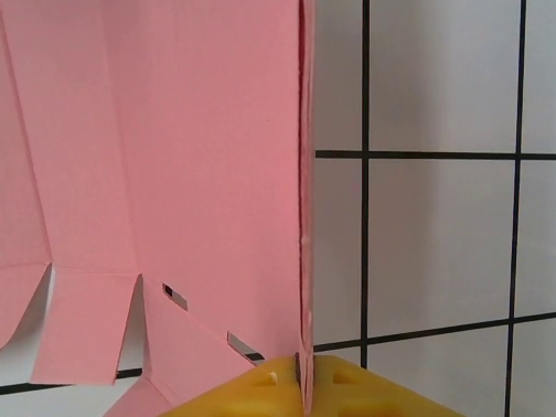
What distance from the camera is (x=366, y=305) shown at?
0.23m

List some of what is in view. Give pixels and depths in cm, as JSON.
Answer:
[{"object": "pink panel", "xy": [167, 120], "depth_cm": 13.6}]

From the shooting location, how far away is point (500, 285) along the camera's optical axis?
0.25 metres

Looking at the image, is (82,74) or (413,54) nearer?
(82,74)

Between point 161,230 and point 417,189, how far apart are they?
0.464ft

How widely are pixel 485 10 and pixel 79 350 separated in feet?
0.86

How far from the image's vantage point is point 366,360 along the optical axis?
0.759 ft

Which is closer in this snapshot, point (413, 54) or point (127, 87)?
point (127, 87)

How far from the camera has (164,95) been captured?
13.4cm

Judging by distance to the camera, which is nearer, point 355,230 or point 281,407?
point 281,407

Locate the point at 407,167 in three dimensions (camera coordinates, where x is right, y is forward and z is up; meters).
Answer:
(0.070, 0.231, 0.022)

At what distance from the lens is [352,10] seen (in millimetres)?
217

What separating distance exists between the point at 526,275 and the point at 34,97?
27.2 cm

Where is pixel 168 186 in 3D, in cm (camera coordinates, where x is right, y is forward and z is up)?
(-3.6, 14.4, 0.7)

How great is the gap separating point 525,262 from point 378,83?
14.2 cm

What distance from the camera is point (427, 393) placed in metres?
0.24

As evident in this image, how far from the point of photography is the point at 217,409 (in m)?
0.07

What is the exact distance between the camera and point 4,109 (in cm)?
16.5
